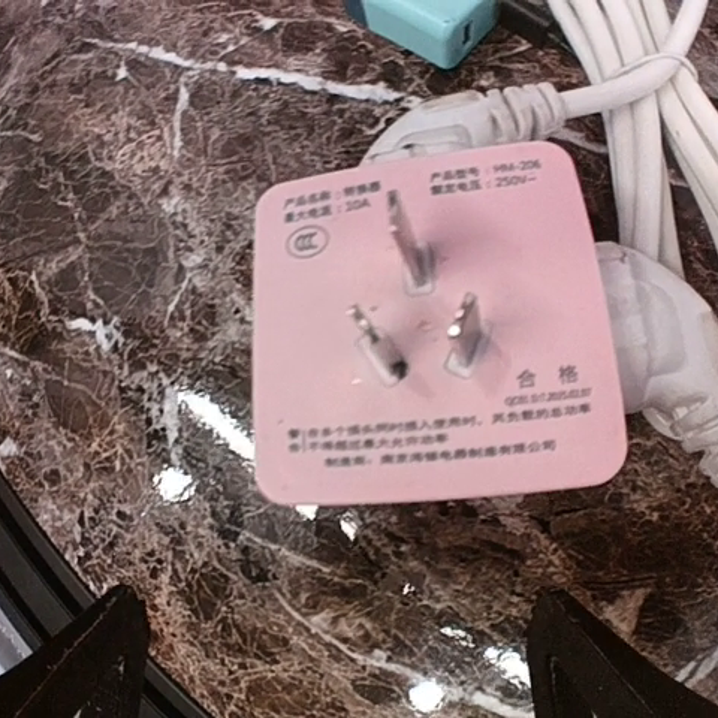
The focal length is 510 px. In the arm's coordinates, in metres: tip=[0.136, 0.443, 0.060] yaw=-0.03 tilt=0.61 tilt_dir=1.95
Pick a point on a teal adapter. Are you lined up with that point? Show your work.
Teal adapter: pixel (439, 30)
Where the gripper would land if lowered straight down: (385, 557)
Offset right in the image ≈ 0.025 m
Offset up in the image ≈ 0.150 m
Image right, in the arm's axes = (cos(yaw), sin(yaw)) = (cos(-0.03), sin(-0.03)) = (1.000, -0.030)
Image up, in the arm's axes = (-sin(yaw), cos(yaw)) = (0.030, 1.000)
Move = offset right × image right + offset up × image up = 0.025 × (1.000, -0.030) + 0.150 × (0.030, 1.000) = (0.030, 0.149) m
Goal = tip + move = (0.136, 0.443) + (0.030, 0.149) = (0.166, 0.592) m
Length of the move = √(0.030² + 0.149²) = 0.152 m
Lined up (within 0.02 m)? 0.152 ≥ 0.02, so no
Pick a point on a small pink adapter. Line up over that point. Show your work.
Small pink adapter: pixel (433, 362)
Where the gripper would land if lowered straight down: (385, 557)
Offset right in the image ≈ 0.020 m
Offset up in the image ≈ 0.050 m
Image right, in the arm's axes = (cos(yaw), sin(yaw)) = (cos(-0.03), sin(-0.03)) = (1.000, -0.030)
Image up, in the arm's axes = (-sin(yaw), cos(yaw)) = (0.030, 1.000)
Move = offset right × image right + offset up × image up = 0.020 × (1.000, -0.030) + 0.050 × (0.030, 1.000) = (0.022, 0.049) m
Goal = tip + move = (0.136, 0.443) + (0.022, 0.049) = (0.158, 0.492) m
Length of the move = √(0.022² + 0.049²) = 0.054 m
Lined up already (within 0.02 m)? 0.054 ≥ 0.02, so no
